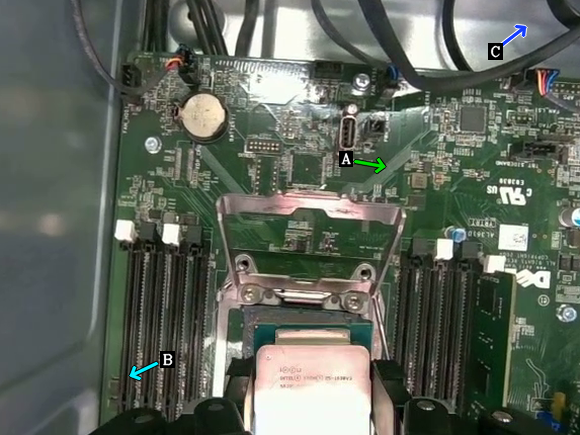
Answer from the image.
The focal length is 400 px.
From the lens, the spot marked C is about 19.7 centimeters away.
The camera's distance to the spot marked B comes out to 18.5 centimeters.
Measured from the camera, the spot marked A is 18.5 centimeters away.
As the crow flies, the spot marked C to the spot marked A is 10.3 centimeters.
